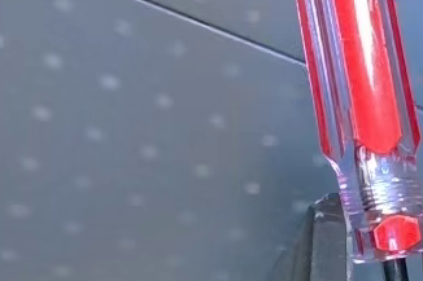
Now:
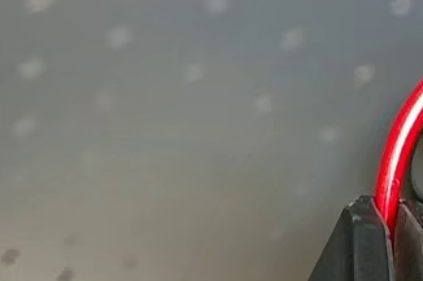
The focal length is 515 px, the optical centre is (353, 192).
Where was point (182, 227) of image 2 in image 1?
out of view
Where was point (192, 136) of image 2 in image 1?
out of view
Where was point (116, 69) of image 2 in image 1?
out of view
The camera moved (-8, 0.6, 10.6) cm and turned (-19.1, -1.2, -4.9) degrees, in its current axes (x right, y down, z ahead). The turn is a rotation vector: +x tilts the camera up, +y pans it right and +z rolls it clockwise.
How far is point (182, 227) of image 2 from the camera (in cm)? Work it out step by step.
Match in image 1: out of view, so can't triangulate
Estimated depth: about 18.8 cm
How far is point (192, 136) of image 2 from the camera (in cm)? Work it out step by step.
Match in image 1: out of view, so can't triangulate
Estimated depth: about 16.6 cm
